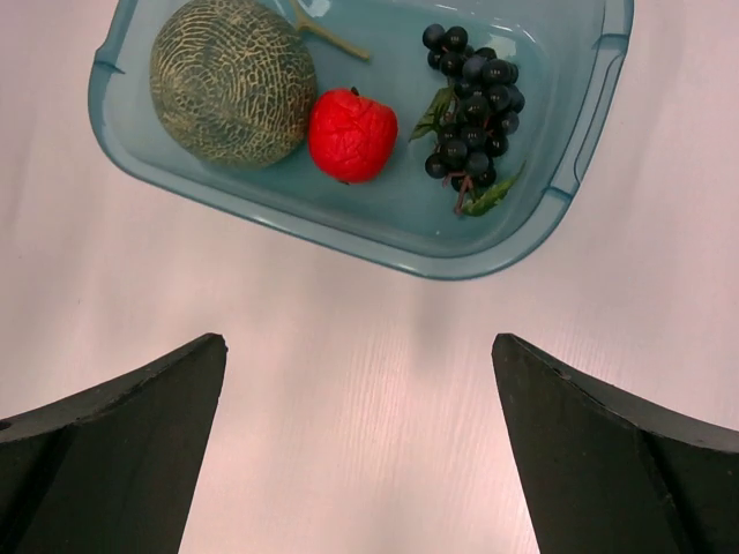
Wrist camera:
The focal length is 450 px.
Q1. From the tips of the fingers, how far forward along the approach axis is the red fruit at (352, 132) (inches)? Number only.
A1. 7.9

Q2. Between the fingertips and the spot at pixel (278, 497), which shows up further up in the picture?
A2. the fingertips

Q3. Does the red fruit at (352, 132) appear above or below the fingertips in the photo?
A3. above

